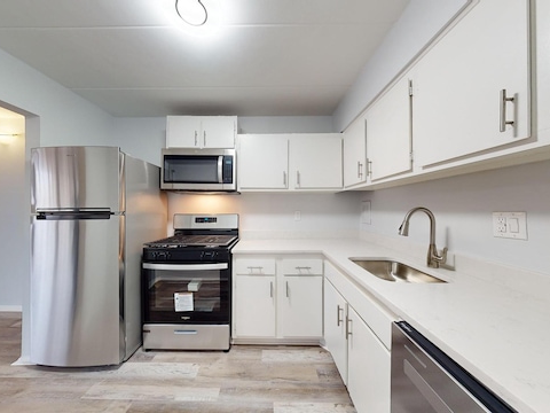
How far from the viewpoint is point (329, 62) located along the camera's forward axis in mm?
1978

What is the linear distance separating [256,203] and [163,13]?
1880mm

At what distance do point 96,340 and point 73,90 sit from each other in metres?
2.20

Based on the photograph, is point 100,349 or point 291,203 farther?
point 291,203

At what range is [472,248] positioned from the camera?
4.36 ft

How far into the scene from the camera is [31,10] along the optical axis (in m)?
1.42

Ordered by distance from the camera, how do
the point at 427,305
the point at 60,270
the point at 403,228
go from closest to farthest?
1. the point at 427,305
2. the point at 403,228
3. the point at 60,270

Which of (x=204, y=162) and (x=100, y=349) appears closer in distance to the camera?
(x=100, y=349)

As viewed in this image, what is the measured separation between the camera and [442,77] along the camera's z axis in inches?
43.7

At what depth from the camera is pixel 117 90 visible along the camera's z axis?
234 centimetres

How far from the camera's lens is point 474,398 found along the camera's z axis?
24.1 inches

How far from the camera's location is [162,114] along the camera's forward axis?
2900 mm

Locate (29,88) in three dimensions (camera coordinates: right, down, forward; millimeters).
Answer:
(-1920, -914, 1949)

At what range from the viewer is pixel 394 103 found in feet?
5.02

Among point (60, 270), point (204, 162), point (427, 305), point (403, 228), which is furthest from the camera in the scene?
point (204, 162)

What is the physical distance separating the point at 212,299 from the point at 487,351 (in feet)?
6.44

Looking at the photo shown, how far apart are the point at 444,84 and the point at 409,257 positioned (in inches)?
45.5

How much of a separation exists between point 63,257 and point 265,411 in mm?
1769

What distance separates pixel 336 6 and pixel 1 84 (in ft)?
7.53

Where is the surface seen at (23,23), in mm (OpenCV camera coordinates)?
(-1517, -1098, 1504)

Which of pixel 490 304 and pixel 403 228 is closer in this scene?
pixel 490 304

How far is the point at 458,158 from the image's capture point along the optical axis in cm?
104

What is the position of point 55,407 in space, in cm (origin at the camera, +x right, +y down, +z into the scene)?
(-138, 126, 157)
